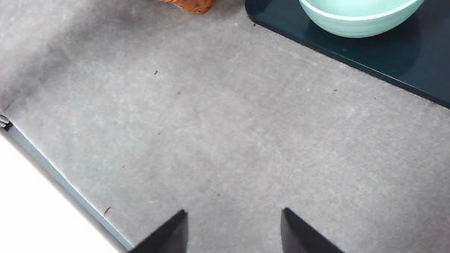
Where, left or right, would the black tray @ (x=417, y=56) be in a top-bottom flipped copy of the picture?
Right
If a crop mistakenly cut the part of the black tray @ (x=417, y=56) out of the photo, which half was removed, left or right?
Right
